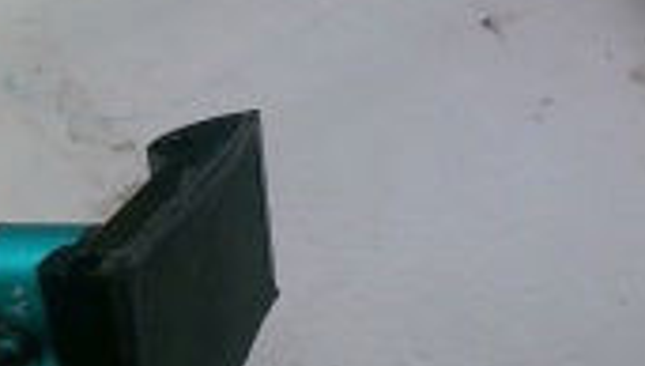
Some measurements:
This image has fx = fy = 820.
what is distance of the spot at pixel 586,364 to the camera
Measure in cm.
17.2

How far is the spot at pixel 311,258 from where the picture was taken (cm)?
19.5

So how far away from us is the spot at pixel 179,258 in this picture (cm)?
8.2

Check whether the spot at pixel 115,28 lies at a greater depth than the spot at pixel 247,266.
Yes

